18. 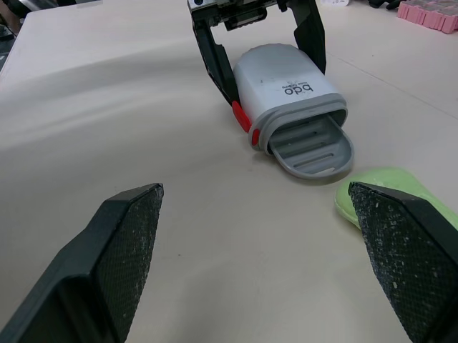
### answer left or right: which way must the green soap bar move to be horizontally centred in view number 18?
left

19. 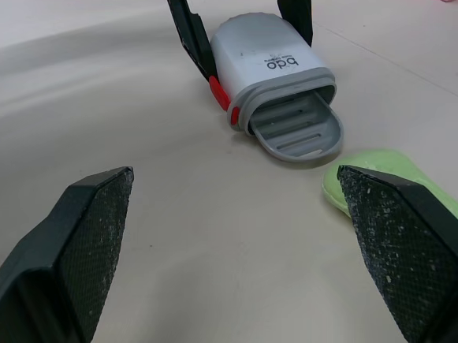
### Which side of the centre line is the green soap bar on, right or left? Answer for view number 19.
right

